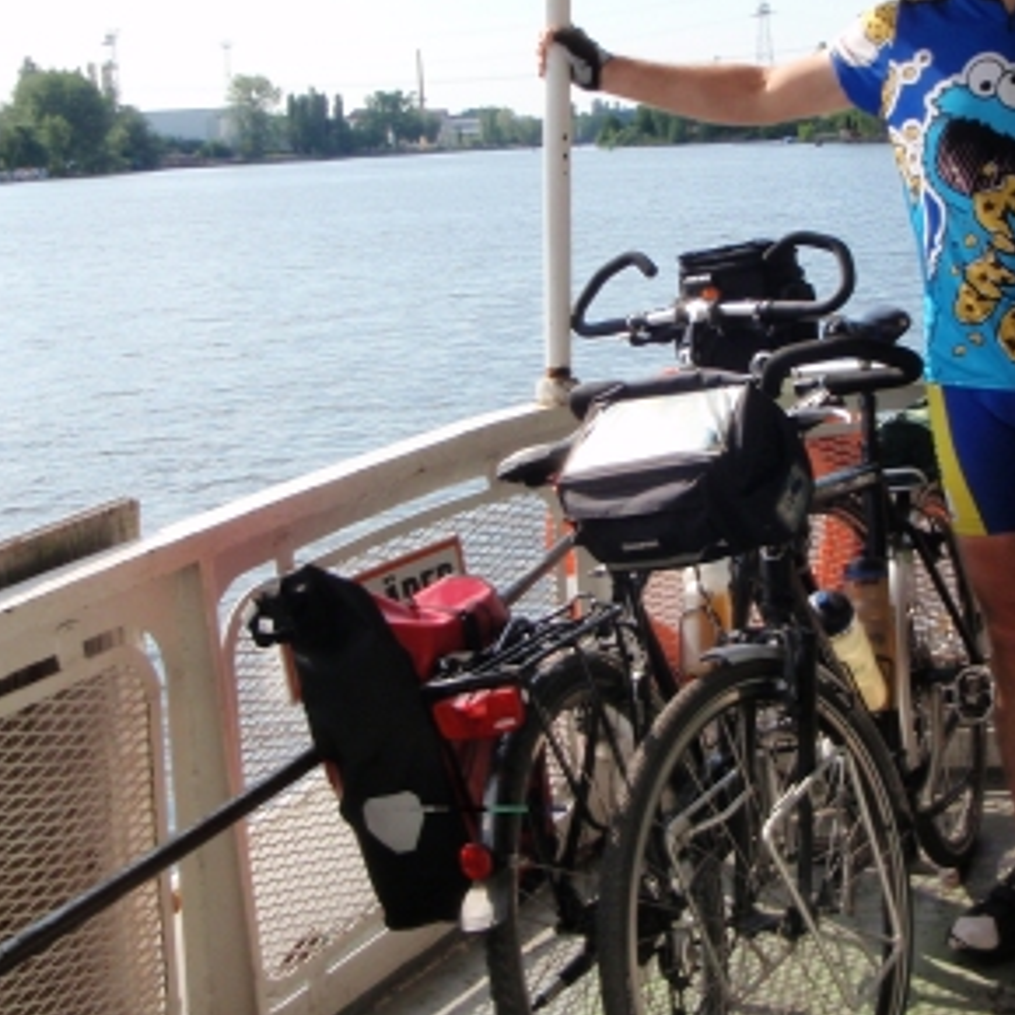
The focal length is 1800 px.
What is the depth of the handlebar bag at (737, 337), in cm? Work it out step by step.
Edge pixels: (679, 295), (816, 295)
Physical span ≈ 26.9 cm
Apparent span = 816 - 679 = 137 px
Depth = focal length · physical span / apparent span = 1800 · 26.9 / 137 = 353.4 cm
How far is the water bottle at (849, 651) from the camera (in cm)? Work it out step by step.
Edge pixels: (824, 590), (882, 712)
Physical span ≈ 25.1 cm
Apparent span = √((882 - 824)² + (712 - 590)²) = 135 px
Depth = focal length · physical span / apparent span = 1800 · 25.1 / 135 = 334.7 cm
